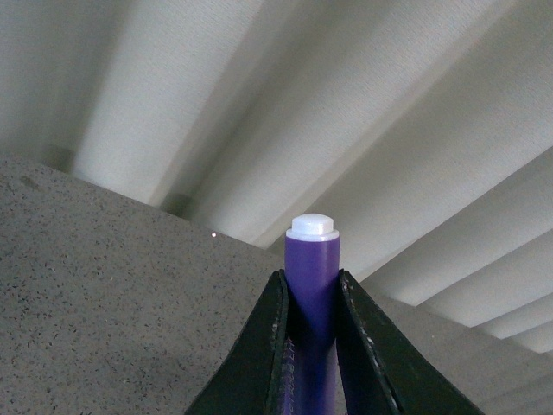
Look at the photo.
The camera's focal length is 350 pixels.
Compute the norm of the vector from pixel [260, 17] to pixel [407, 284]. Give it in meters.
approx. 0.430 m
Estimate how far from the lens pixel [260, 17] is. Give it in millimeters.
approx. 233 mm
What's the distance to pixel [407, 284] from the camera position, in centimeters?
approx. 52.2 cm
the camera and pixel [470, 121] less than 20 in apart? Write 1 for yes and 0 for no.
1
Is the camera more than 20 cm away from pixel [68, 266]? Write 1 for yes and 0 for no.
1
